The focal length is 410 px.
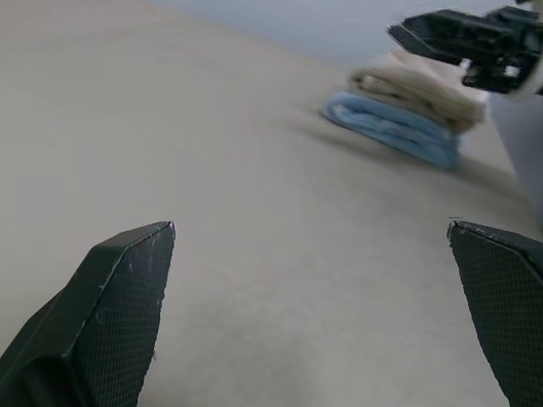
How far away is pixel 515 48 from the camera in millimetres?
303

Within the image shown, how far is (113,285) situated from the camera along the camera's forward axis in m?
0.069

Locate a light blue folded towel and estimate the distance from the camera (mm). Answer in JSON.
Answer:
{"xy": [387, 128], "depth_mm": 436}

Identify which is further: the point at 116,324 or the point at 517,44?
the point at 517,44

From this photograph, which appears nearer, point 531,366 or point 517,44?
point 531,366

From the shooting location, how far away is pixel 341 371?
0.593 feet

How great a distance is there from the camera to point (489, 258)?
3.32 inches

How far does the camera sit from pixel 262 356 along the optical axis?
0.585ft

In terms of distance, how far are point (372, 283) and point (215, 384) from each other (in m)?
0.115

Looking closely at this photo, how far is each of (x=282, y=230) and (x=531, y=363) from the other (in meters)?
0.196

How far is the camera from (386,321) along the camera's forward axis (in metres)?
0.215

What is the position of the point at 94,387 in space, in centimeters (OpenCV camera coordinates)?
(-2.7, 2.8, 6.2)

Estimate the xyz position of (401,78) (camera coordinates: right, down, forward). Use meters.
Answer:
(0.138, -0.133, 0.429)

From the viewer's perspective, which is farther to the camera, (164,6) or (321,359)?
(164,6)

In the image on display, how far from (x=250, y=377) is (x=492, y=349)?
0.109 meters

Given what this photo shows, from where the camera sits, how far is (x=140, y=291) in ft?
0.263

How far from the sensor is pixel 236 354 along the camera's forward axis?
176mm

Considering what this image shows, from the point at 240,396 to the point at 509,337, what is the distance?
0.113 meters
